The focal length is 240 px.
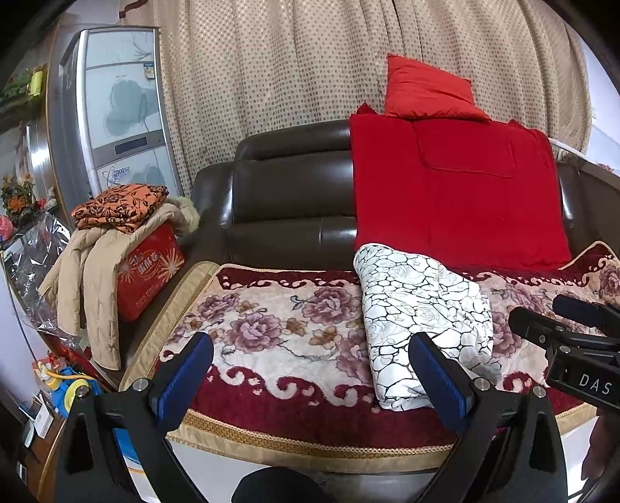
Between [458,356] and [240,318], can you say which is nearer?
[458,356]

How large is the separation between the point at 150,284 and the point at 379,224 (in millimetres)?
650

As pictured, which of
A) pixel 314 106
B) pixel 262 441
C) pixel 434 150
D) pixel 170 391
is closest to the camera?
pixel 170 391

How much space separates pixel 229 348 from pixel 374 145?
679 mm

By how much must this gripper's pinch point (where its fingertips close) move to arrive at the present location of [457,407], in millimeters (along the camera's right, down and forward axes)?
(51, 14, -71)

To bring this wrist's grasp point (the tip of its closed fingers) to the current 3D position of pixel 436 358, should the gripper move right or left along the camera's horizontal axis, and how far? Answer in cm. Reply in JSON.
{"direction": "right", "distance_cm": 5.2}

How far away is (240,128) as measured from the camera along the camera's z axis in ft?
2.857

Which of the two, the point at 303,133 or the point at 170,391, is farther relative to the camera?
the point at 303,133

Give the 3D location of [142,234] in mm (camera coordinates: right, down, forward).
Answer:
(-386, -74, 454)

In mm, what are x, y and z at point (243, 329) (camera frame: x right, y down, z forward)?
(-143, 136, 494)

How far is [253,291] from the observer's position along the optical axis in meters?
0.617

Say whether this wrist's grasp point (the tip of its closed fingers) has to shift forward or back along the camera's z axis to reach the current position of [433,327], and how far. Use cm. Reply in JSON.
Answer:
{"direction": "forward", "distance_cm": 18.3}

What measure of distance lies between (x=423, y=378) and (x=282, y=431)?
0.317 meters

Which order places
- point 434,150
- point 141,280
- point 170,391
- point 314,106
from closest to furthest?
point 170,391 → point 141,280 → point 434,150 → point 314,106

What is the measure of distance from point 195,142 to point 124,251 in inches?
30.65

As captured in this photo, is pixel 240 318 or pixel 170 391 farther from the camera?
pixel 240 318

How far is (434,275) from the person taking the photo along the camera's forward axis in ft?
1.348

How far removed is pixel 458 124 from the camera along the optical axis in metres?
0.567

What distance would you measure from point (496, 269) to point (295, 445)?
2.127ft

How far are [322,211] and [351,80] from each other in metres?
0.565

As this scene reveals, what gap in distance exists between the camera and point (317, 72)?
0.704 m

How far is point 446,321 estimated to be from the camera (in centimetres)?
32.8

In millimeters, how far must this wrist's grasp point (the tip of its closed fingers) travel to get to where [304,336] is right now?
338

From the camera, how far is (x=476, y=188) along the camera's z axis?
0.578 meters

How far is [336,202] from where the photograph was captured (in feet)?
2.333

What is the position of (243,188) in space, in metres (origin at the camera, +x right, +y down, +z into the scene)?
(-0.233, -0.279, 0.804)

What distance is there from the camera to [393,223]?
2.103 feet
